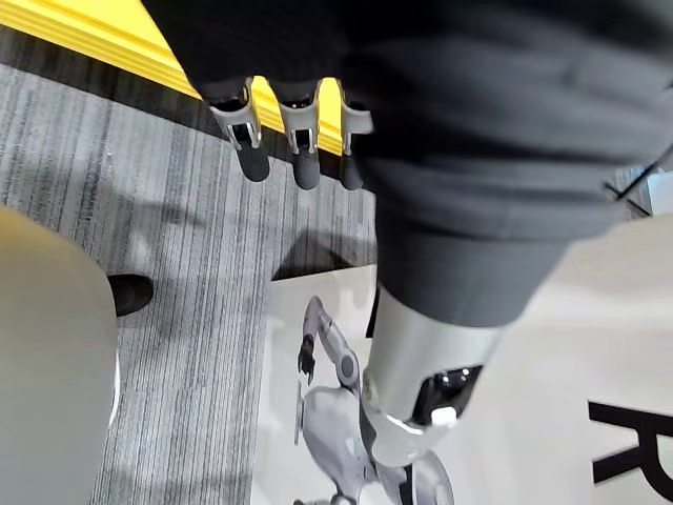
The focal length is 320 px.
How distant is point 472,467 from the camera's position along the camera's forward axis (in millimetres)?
240

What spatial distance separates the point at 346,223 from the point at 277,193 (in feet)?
0.59

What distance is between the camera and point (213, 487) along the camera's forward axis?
527 mm

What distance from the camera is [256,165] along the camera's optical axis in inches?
6.83

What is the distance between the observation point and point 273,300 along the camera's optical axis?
61.3cm

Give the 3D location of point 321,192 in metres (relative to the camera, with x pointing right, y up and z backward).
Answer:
(-0.057, 0.160, -0.734)

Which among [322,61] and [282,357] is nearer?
[322,61]

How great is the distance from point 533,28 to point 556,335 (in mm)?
227

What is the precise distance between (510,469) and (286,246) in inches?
21.11

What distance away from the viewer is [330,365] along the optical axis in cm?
41.7

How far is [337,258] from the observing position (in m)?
0.73

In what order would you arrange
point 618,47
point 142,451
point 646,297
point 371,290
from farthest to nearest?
point 142,451 > point 371,290 > point 646,297 > point 618,47

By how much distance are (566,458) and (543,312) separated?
0.297 ft

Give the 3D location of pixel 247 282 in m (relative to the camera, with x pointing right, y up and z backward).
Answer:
(-0.190, -0.042, -0.611)

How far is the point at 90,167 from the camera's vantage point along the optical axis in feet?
1.64

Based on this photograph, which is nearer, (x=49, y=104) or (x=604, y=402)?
(x=604, y=402)

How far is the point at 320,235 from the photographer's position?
2.345ft

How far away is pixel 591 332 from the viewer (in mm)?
197

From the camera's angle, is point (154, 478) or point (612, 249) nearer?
point (612, 249)

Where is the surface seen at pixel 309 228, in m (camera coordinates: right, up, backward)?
(-0.080, 0.071, -0.701)

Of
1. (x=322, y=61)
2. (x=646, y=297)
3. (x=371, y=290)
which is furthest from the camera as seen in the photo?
(x=371, y=290)

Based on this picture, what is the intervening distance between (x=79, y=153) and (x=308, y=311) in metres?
0.44

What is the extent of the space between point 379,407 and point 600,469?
0.20 metres
